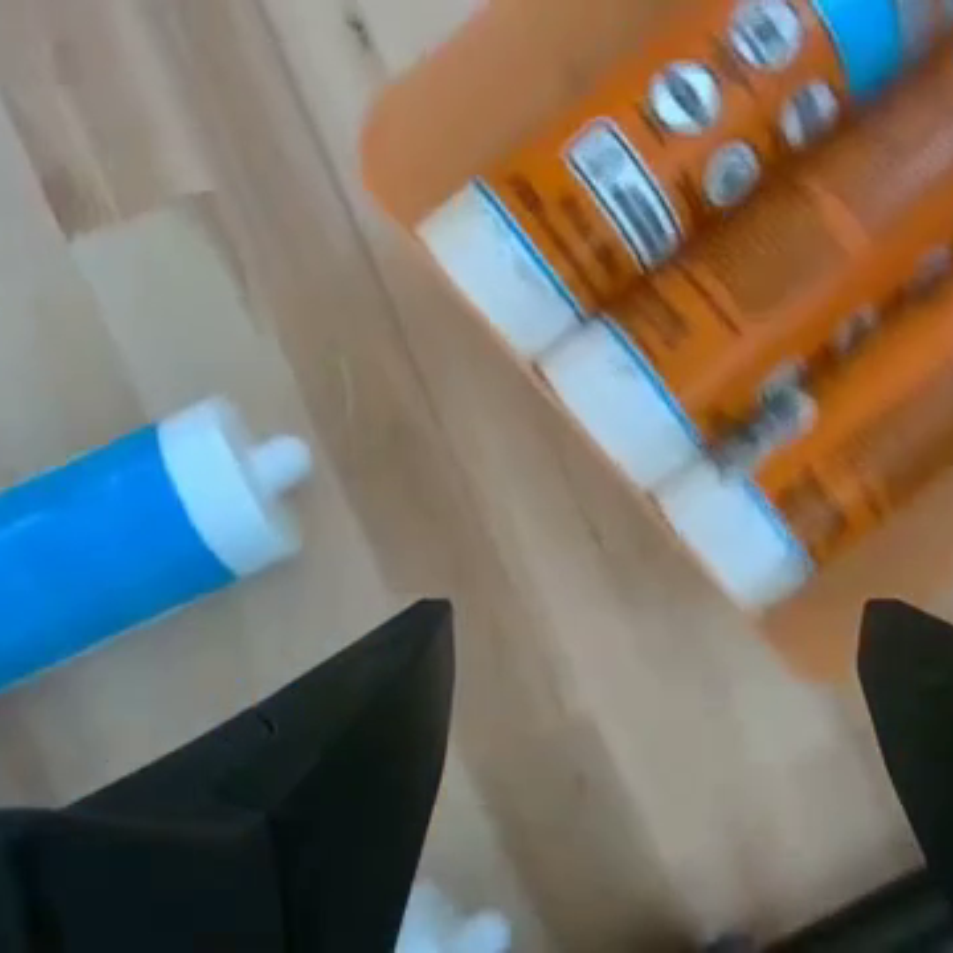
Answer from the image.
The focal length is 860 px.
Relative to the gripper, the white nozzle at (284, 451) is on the left.
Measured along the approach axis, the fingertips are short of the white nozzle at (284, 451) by 0.123 m.
